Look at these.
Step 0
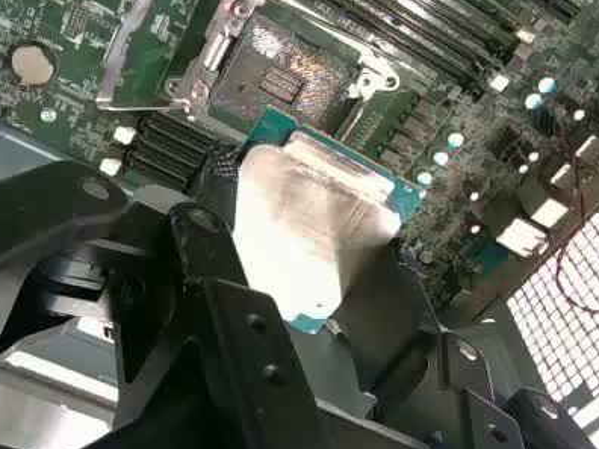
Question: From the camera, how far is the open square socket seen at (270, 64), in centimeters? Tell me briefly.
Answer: Close to 29.7 cm.

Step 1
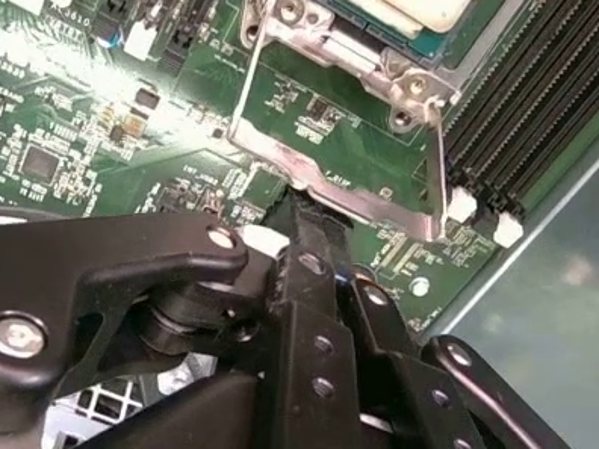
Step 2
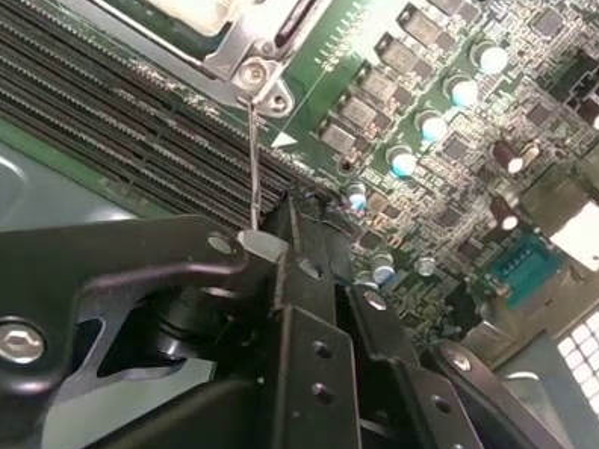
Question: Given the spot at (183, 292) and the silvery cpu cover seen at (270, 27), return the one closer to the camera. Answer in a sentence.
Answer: The spot at (183, 292) is closer to the camera.

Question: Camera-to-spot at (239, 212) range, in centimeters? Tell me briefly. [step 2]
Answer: 21.4 cm from the camera.

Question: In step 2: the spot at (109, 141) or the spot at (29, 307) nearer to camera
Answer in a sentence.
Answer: The nearer one is the spot at (29, 307).

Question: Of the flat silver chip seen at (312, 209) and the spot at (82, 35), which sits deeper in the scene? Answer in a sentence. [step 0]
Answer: I think the spot at (82, 35).

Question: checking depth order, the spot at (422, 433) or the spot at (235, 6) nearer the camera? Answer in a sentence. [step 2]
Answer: The nearer one is the spot at (422, 433).

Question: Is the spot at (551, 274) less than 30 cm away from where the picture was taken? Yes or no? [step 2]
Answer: yes

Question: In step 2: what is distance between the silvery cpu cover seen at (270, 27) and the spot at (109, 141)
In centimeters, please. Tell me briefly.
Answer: Around 6.5 cm.

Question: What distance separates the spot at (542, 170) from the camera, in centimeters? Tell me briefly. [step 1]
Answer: Depth: 21.2 cm.

